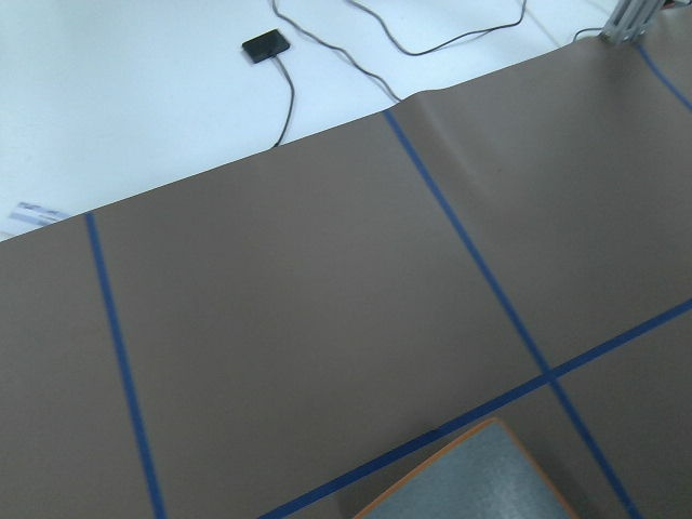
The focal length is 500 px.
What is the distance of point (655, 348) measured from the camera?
557 millimetres

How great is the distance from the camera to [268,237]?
602 mm

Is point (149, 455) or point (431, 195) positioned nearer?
point (149, 455)

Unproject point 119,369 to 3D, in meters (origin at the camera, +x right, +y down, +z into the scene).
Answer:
(-0.237, 0.112, 0.524)

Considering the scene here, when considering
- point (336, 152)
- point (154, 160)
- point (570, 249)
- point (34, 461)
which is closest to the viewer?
point (34, 461)

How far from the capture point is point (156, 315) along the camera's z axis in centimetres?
55.2

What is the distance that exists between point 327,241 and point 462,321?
7.19 inches

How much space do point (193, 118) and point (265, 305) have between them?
414mm

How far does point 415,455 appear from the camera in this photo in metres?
0.50

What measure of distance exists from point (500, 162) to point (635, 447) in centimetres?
36.8

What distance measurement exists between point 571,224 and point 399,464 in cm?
36.2

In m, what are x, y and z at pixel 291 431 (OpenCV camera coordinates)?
(-0.055, 0.170, 0.502)

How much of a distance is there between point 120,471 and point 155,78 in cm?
64.8

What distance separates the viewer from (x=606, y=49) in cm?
76.7

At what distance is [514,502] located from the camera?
0.43 meters

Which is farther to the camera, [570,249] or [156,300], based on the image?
[570,249]

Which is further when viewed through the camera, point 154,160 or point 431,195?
point 154,160

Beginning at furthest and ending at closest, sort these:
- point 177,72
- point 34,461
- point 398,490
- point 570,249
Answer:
point 177,72
point 570,249
point 34,461
point 398,490

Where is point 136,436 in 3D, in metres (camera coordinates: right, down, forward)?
(-0.206, 0.172, 0.494)

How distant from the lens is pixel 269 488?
1.568ft

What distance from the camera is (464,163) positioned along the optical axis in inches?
26.12

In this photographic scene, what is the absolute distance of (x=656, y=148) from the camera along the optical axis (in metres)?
0.69

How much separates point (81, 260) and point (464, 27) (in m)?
0.78
